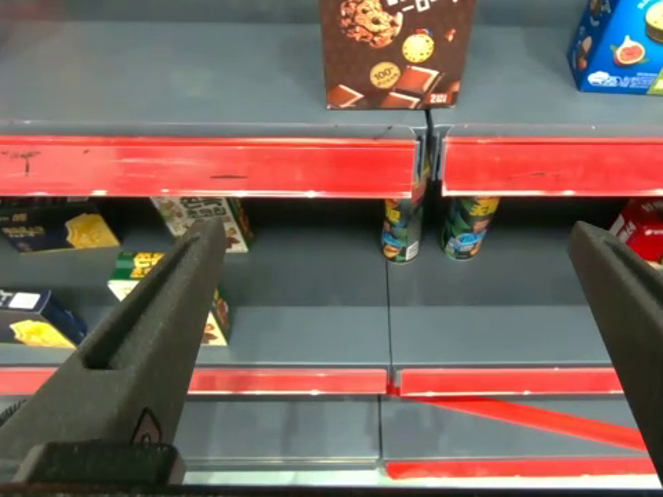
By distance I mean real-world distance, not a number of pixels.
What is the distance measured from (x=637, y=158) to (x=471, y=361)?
0.369m

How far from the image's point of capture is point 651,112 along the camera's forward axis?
0.290 meters

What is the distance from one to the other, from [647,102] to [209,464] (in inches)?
36.19

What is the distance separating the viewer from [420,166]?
12.16 inches

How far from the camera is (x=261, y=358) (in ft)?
2.005

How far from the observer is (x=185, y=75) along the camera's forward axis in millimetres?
341

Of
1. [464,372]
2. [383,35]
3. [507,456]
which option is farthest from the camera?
[507,456]

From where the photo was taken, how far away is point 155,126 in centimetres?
31.2

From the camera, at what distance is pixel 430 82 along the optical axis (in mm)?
293

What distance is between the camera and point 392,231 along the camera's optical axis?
2.094 ft

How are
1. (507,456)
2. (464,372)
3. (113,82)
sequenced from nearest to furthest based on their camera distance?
(113,82) → (464,372) → (507,456)

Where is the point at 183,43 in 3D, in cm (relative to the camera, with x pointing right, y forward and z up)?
(-11.6, 36.5, 16.3)

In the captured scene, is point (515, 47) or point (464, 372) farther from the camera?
point (464, 372)

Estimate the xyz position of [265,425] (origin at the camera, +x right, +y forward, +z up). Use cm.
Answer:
(-12.9, 92.2, -35.7)

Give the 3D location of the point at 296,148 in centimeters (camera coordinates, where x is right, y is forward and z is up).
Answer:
(-2.3, 30.6, 6.8)

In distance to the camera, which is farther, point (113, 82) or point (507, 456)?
point (507, 456)

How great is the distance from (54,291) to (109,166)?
490 mm

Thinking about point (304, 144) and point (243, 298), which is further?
point (243, 298)

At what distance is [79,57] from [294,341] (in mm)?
404

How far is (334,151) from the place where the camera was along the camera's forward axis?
11.98 inches

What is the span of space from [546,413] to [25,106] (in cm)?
95.0

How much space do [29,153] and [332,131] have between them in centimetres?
20.9

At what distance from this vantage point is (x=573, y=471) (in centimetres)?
84.7
